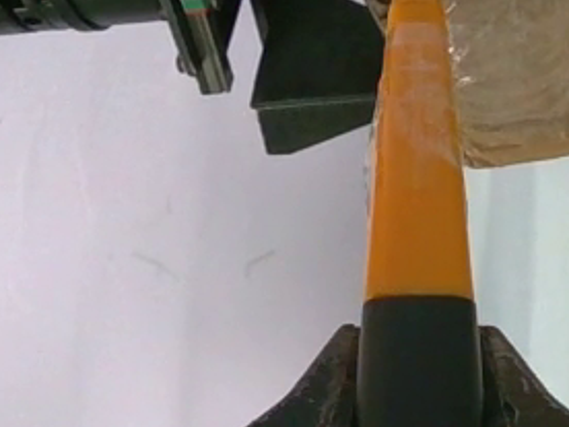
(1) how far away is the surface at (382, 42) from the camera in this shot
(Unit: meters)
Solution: 0.306m
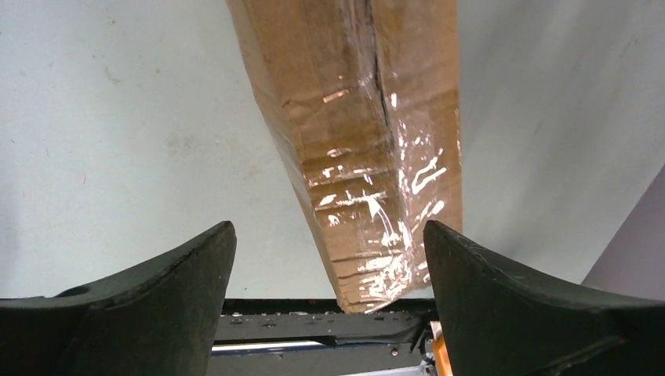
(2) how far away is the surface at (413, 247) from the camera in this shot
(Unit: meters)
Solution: 0.171m
